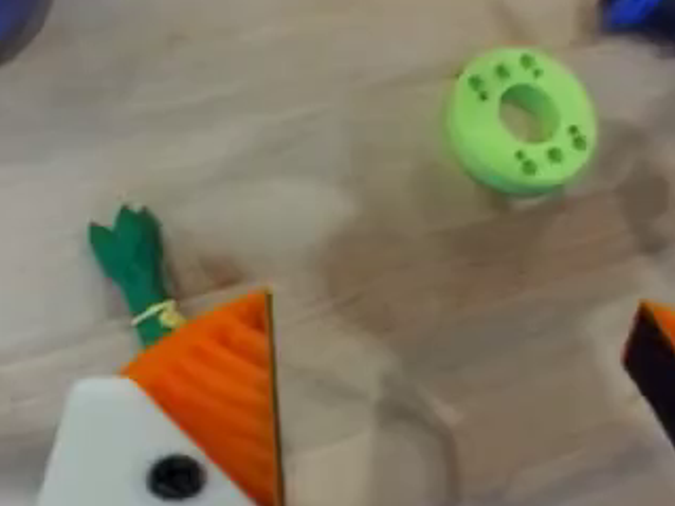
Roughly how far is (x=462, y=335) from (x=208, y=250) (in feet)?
0.476

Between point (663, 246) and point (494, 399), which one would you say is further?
point (663, 246)

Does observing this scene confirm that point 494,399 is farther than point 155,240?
Yes

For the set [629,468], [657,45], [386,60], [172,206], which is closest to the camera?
[172,206]

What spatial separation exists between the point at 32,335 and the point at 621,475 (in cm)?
31.9

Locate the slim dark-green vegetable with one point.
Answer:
[134,269]

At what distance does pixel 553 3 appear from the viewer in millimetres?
518

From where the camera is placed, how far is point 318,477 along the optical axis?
38.0cm

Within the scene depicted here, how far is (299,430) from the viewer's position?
1.260ft

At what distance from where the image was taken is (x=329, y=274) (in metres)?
0.414

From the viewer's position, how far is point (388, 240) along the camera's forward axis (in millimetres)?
430

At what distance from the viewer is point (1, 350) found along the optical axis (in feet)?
1.158

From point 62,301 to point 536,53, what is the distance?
1.068 ft

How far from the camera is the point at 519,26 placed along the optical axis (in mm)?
504

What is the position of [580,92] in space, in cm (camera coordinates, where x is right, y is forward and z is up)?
(14.2, 47.3, 9.4)

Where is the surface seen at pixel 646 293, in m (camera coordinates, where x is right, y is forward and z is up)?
(0.180, 0.468, -0.024)

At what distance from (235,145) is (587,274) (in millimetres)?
216

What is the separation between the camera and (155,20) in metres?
0.432
